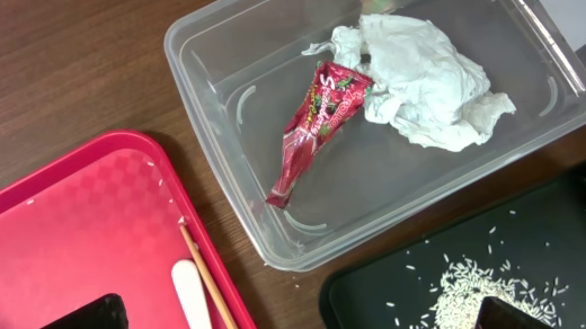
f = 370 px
Operator: Dragging the white tissue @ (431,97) to the right in the image: away from the centre or toward the centre?
Robot: away from the centre
Operator: Starting from the middle of the photo, should the arm slide left or right to touch the white tissue?
Robot: right
